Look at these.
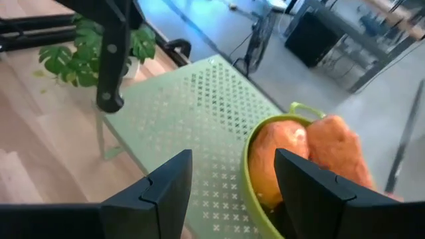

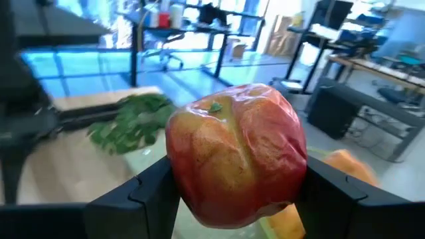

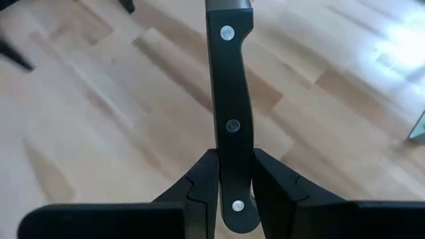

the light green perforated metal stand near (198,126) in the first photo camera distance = 1 ft
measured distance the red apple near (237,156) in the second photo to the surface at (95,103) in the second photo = 2 ft
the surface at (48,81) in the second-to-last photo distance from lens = 8 ft
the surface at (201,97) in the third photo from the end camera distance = 1 ft
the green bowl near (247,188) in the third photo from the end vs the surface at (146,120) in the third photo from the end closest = the green bowl near (247,188) in the third photo from the end
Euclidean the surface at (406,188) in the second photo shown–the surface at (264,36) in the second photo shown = 13 ft
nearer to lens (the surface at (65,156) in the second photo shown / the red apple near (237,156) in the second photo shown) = the red apple near (237,156) in the second photo shown
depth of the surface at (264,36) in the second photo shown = 16 ft
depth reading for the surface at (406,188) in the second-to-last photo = 7 ft
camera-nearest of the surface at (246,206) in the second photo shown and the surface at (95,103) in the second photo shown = the surface at (246,206) in the second photo shown
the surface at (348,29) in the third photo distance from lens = 1 ft
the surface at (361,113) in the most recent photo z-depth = 1 ft
